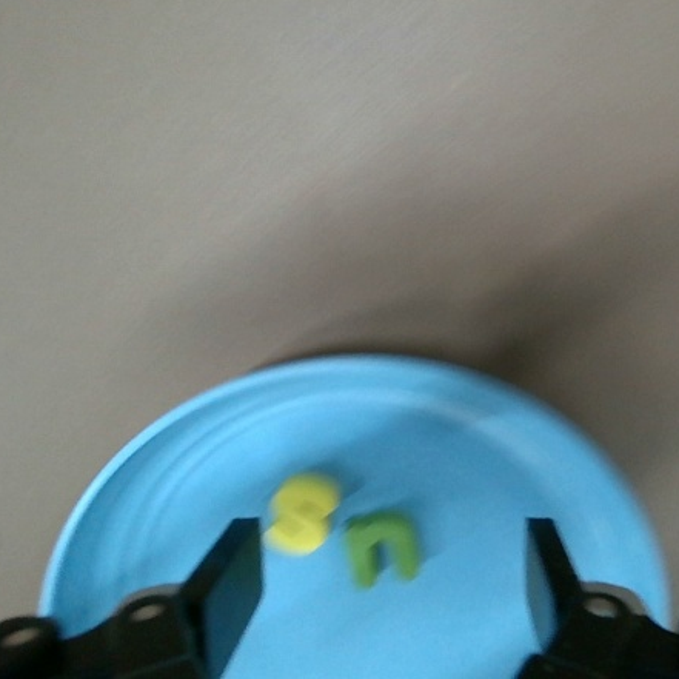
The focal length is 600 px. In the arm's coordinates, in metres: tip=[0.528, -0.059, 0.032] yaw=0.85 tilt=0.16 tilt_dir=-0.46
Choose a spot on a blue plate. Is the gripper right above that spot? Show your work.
Blue plate: pixel (442, 444)
Going straight down, the gripper lands at: (395, 480)
Error right in the image ≈ 0.016 m
Error up in the image ≈ 0.012 m
Image right, in the arm's axes = (cos(yaw), sin(yaw)) = (cos(0.85), sin(0.85)) = (0.660, 0.751)
Image up, in the arm's axes = (-sin(yaw), cos(yaw)) = (-0.751, 0.660)
Move = error right × image right + error up × image up = 0.016 × (0.660, 0.751) + 0.012 × (-0.751, 0.660) = (0.002, 0.020) m
Target = tip + move = (0.528, -0.059) + (0.002, 0.020) = (0.530, -0.039) m
Length of the move = √(0.002² + 0.020²) = 0.02010 m
Lined up (within 0.02 m)? 0.02010 ≥ 0.02, so no
